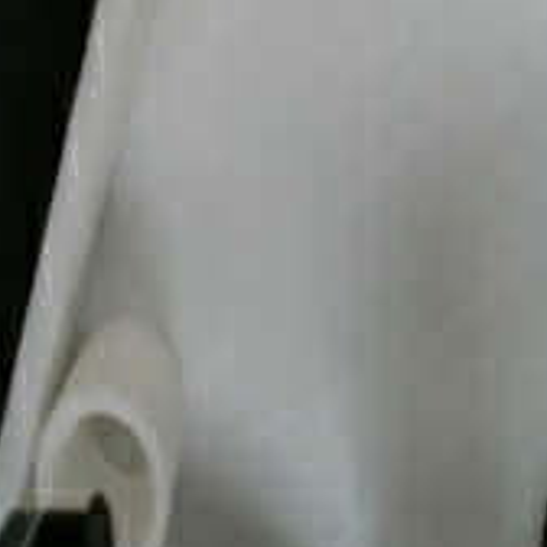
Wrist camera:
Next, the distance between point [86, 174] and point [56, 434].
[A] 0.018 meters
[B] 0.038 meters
[B]

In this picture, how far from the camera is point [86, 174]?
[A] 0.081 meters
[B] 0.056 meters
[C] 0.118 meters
[C]

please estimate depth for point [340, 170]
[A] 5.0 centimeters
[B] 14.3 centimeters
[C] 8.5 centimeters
[B]

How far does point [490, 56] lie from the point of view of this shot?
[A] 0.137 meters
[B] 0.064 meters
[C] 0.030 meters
[A]

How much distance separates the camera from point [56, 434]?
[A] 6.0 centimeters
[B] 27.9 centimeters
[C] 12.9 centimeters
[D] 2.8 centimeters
[C]

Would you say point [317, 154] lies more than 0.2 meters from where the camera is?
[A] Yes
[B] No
[B]

